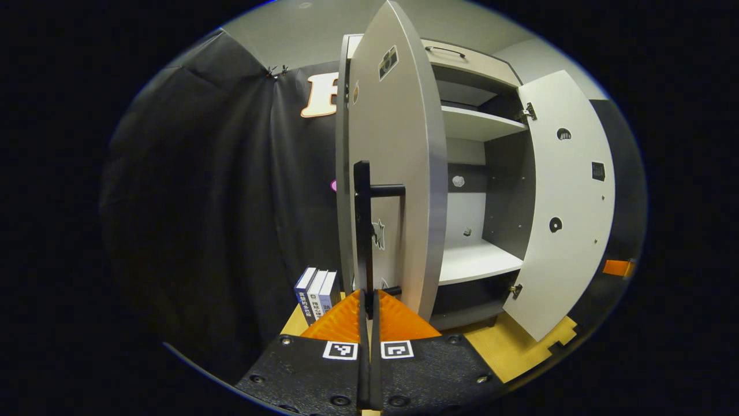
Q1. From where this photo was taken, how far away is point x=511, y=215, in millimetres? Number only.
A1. 456

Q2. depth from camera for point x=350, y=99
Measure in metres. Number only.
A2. 0.265

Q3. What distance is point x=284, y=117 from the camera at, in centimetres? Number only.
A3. 64.8

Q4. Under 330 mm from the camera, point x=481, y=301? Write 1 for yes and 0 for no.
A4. 0

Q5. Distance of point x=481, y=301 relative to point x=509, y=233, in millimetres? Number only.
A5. 280

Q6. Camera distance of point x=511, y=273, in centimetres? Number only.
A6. 42.0

